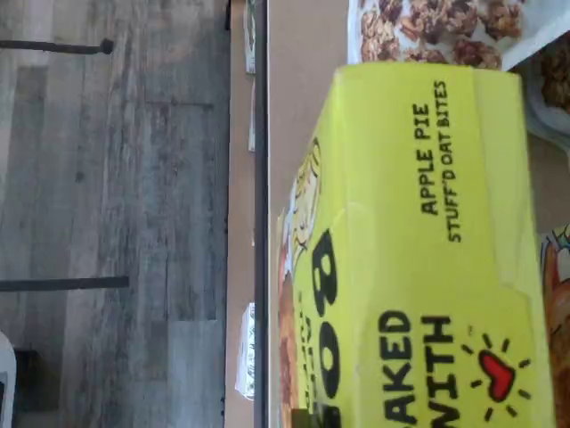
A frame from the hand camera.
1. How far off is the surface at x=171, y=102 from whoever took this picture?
About 107.0 cm.
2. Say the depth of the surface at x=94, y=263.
About 96.6 cm.
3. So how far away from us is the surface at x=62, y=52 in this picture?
About 106.5 cm.
